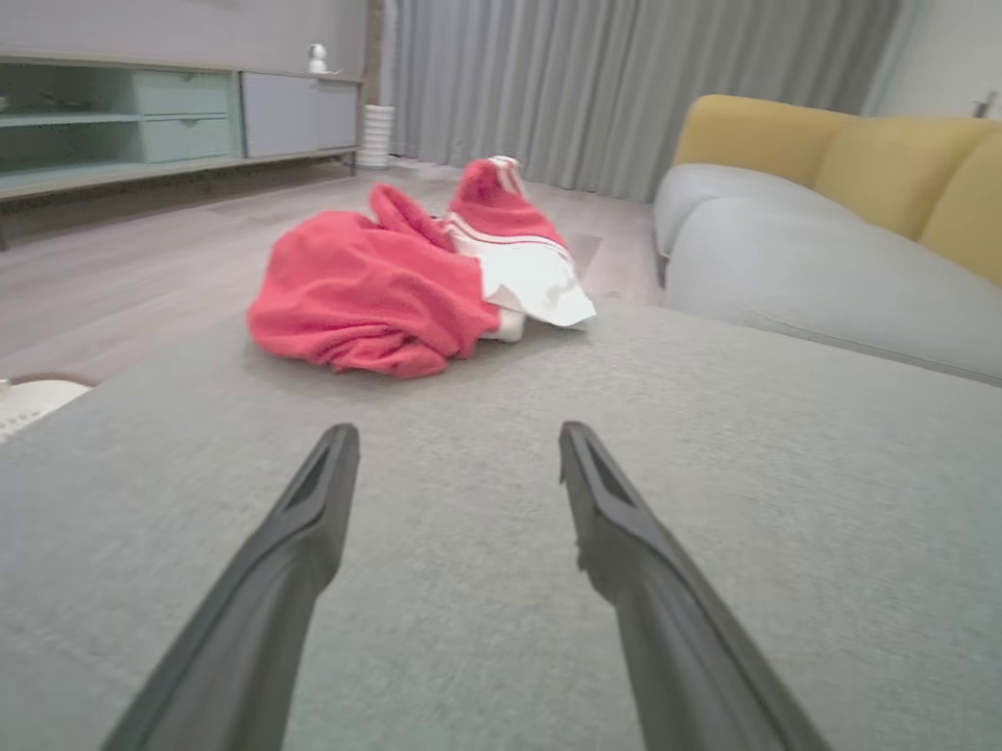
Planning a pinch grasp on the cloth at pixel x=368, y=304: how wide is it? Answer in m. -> About 0.137 metres across.
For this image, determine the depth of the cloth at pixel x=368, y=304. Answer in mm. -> Looks like 298 millimetres.
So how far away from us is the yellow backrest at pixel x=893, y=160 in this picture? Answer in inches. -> Looks like 62.6 inches.
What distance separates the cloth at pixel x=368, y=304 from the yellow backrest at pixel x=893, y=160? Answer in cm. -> It comes to 208.8 centimetres.
